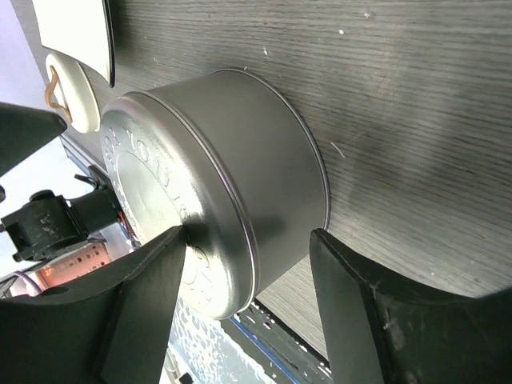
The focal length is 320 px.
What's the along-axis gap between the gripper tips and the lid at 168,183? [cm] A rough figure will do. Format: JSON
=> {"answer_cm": 1}
